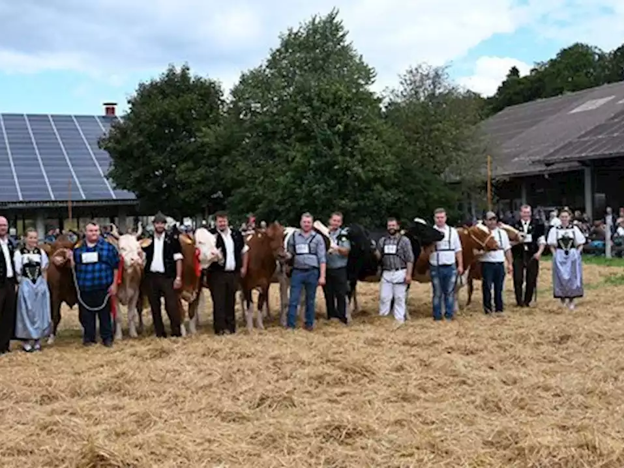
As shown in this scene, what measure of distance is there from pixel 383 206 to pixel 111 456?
2159 cm

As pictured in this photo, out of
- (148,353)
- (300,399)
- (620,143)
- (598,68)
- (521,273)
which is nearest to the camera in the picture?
(300,399)

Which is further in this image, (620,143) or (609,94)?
(609,94)

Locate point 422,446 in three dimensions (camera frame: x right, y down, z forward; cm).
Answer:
(69, 134, 522)

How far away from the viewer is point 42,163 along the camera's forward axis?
37.1 m

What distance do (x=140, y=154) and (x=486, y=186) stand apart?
12913mm

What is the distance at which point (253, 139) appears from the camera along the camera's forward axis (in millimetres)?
28731

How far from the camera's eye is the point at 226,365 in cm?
784

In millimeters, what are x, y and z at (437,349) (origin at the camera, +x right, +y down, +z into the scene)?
(1318, 1208, 8678)

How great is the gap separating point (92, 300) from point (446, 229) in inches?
190

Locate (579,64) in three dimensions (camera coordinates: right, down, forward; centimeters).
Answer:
(2006, -1277, 6267)

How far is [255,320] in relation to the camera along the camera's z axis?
11.4 m

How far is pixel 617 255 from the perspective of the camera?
23.0 meters

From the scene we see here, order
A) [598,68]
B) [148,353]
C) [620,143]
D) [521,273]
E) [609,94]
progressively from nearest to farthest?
[148,353], [521,273], [620,143], [609,94], [598,68]

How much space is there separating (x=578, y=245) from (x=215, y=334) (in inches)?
212

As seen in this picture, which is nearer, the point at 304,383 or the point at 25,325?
the point at 304,383

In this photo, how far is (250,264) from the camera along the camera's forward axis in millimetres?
10864

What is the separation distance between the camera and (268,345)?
9.12 meters

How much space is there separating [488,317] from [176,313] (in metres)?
4.31

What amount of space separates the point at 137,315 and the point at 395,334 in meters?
3.66

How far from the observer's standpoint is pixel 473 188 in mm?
30425

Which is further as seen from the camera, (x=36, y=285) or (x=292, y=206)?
(x=292, y=206)

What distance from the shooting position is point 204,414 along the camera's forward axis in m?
6.14
